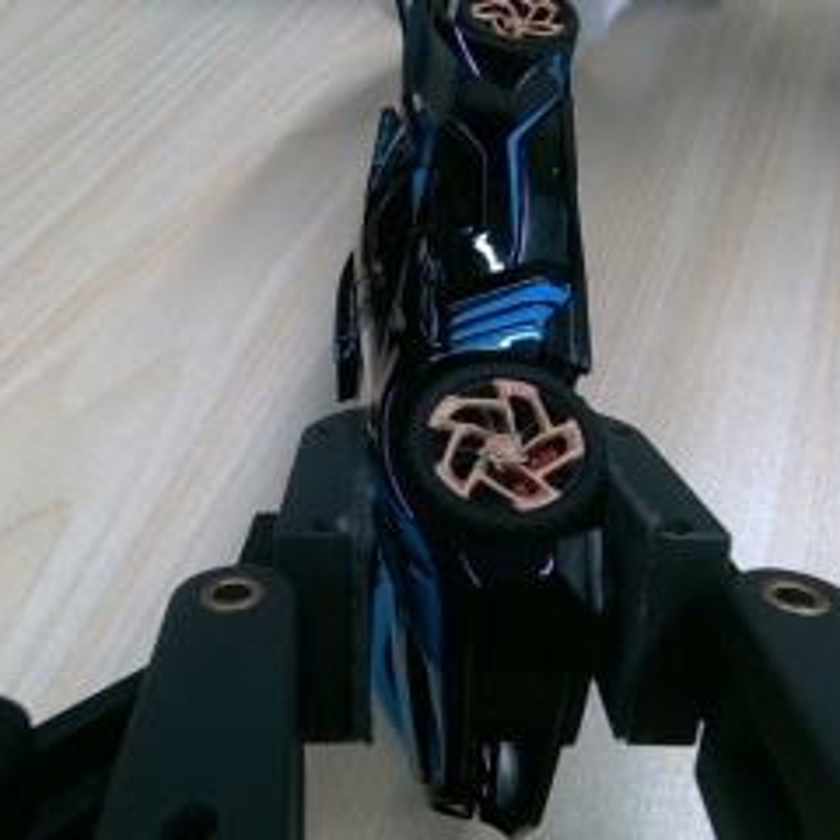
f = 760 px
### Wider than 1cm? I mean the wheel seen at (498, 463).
yes

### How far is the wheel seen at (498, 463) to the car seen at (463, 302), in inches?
about 0.8in

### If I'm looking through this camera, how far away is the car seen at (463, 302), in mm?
about 86mm

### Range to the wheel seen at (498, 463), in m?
about 0.078m

